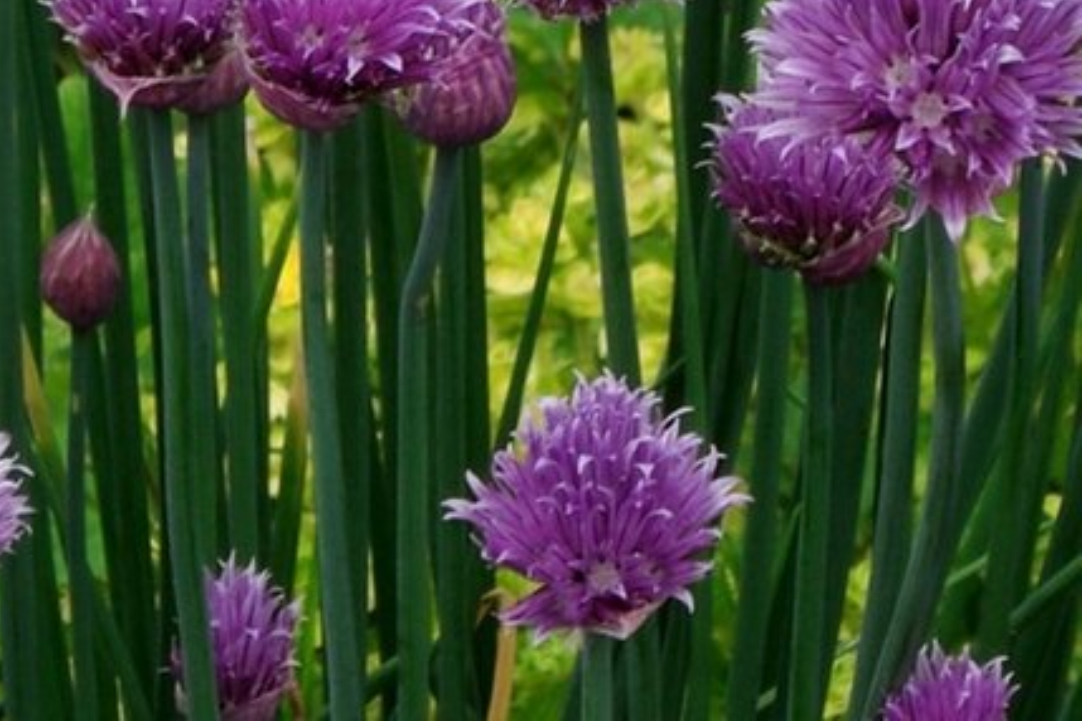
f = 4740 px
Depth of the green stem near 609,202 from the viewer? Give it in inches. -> I'd say 21.5 in.
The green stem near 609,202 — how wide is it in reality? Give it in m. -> Maybe 0.003 m.
